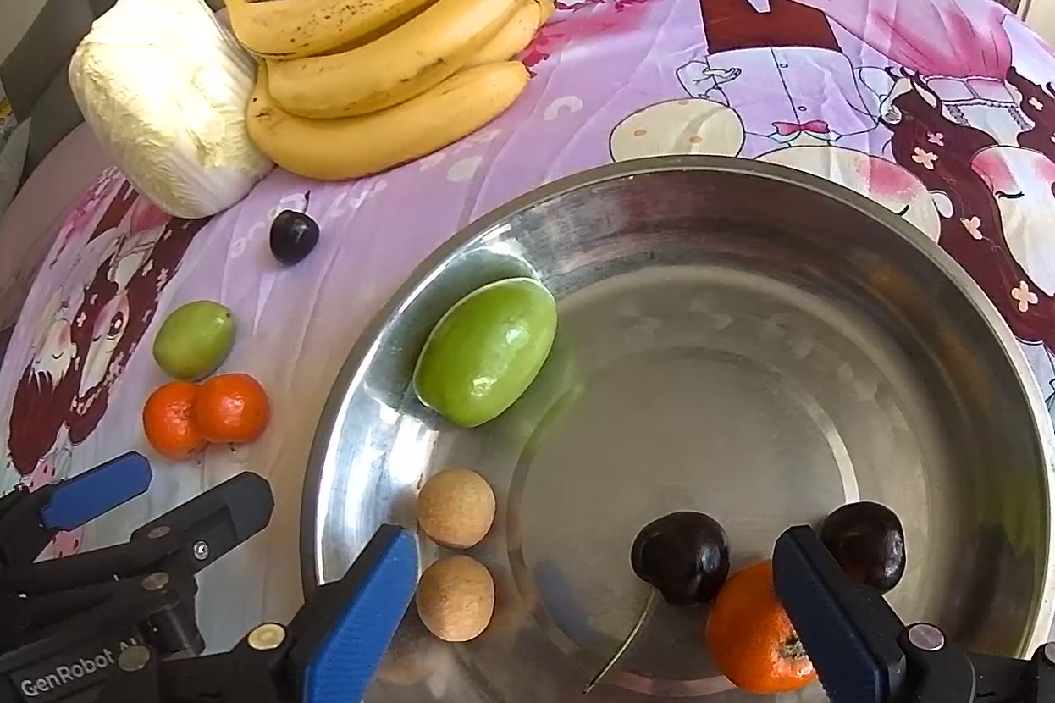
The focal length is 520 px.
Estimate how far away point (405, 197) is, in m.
0.24
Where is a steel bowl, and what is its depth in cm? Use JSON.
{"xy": [766, 352], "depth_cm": 17.4}
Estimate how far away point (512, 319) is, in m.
0.16
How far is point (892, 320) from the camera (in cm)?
15.7
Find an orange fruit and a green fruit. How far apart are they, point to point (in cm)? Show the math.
Orange fruit: pixel (757, 650), depth ~ 11.1 cm
Green fruit: pixel (484, 352), depth ~ 15.9 cm
Gap across the image ~ 10.5 cm
Depth gap = 15.9 - 11.1 = 4.8 cm
Straight-line distance = sqrt(gap across the image**2 + depth gap**2) = sqrt(10.5**2 + 4.8**2) = 11.5 cm
